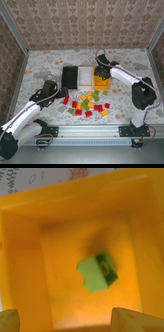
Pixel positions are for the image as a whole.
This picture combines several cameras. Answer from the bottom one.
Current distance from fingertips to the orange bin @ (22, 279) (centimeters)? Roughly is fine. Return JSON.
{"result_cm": 5}
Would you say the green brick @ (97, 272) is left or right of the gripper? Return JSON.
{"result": "right"}
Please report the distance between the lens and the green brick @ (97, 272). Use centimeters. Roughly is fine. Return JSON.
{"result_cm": 15}
